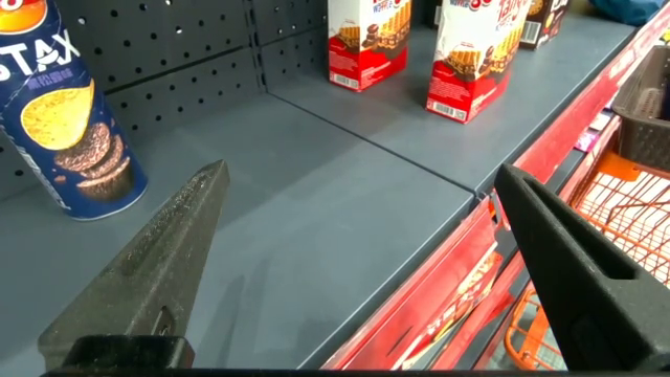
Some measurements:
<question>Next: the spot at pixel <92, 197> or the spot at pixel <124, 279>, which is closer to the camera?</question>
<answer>the spot at pixel <124, 279></answer>
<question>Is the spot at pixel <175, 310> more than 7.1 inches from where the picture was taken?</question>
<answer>nope</answer>
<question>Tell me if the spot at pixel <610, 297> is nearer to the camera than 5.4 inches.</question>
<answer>yep</answer>
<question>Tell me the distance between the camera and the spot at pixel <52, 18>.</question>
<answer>9.2 inches</answer>
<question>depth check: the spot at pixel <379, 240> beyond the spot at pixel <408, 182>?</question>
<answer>nope</answer>
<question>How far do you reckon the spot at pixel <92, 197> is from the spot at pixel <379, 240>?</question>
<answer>9.3 inches</answer>
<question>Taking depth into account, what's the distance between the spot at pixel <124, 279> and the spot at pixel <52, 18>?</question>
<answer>10.1 inches</answer>
